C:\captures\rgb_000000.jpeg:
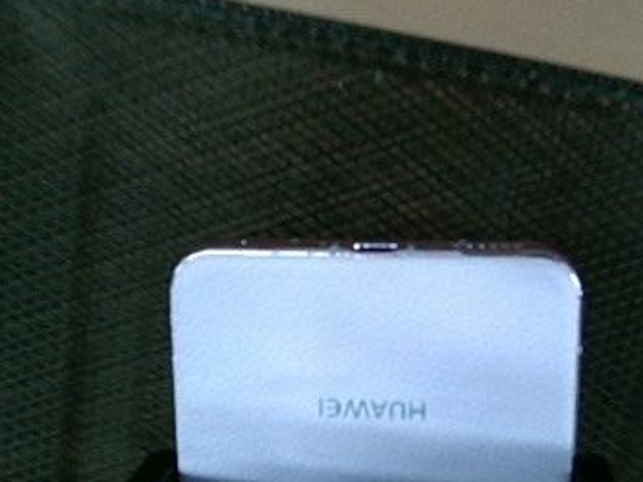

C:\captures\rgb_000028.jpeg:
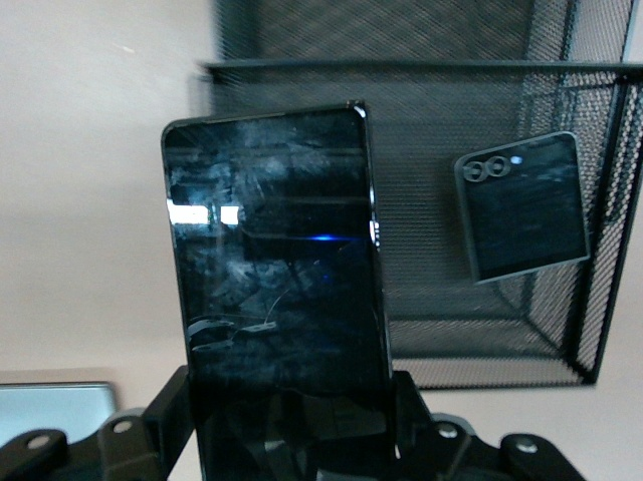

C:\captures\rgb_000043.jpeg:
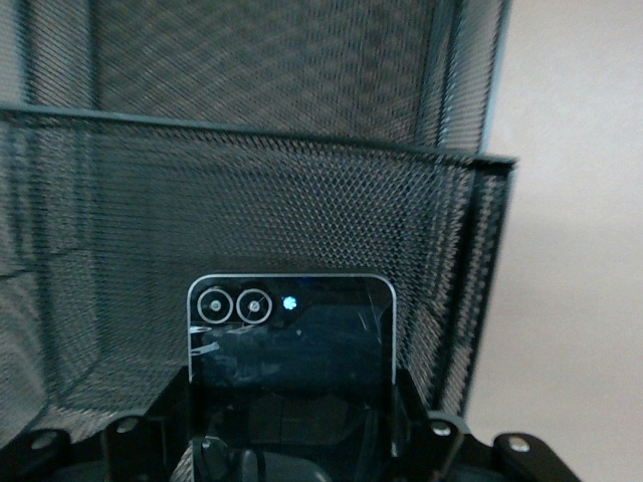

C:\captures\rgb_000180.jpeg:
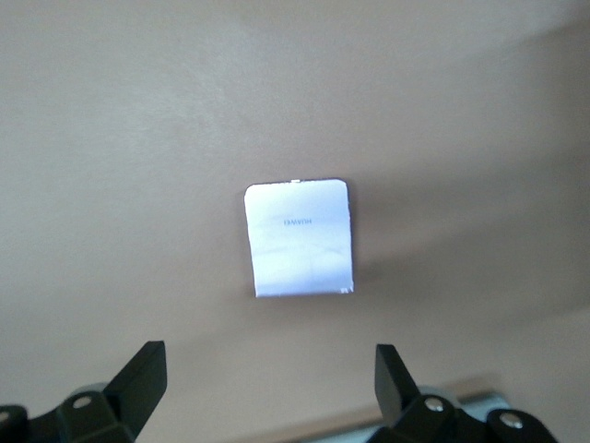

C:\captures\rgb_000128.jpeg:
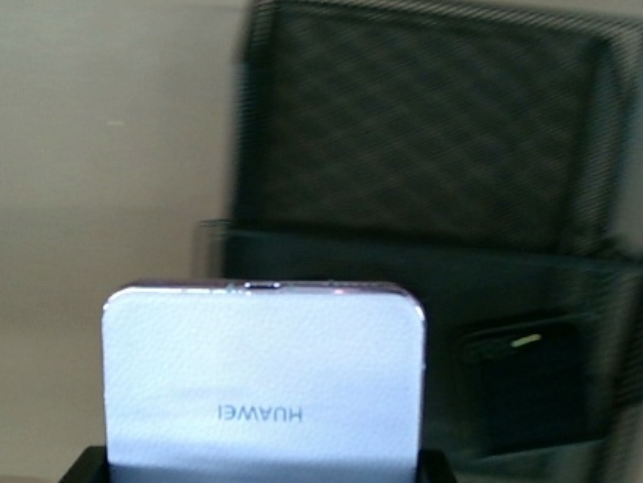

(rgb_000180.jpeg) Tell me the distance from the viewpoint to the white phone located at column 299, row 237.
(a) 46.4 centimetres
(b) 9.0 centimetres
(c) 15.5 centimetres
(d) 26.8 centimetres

d

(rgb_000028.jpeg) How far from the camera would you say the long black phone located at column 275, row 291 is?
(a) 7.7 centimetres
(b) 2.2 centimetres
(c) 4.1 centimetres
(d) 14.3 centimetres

d

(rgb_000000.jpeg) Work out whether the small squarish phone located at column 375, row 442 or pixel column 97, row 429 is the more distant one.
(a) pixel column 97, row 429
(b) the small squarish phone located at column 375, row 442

a

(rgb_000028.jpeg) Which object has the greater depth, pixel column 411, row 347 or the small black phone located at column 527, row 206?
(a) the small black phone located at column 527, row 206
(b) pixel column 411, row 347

b

